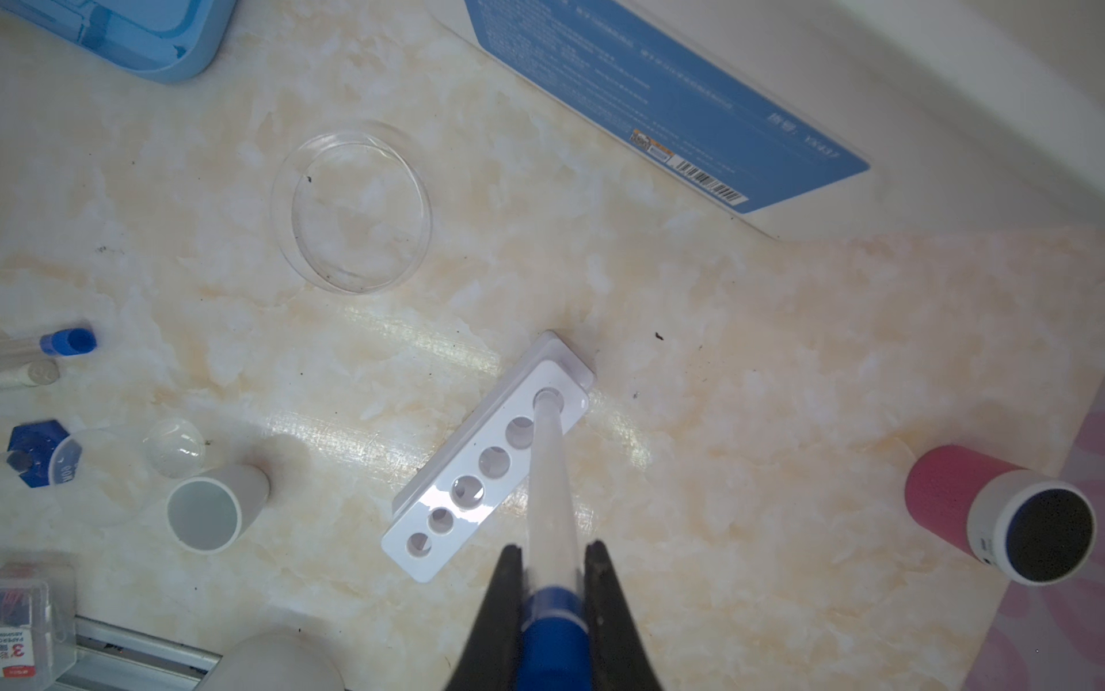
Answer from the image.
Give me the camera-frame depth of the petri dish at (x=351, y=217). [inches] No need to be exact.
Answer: 10 inches.
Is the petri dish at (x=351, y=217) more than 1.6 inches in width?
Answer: Yes.
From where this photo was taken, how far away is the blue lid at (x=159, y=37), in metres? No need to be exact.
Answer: 0.23 metres.
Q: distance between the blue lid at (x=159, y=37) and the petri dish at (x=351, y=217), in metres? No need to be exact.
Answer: 0.14 metres.
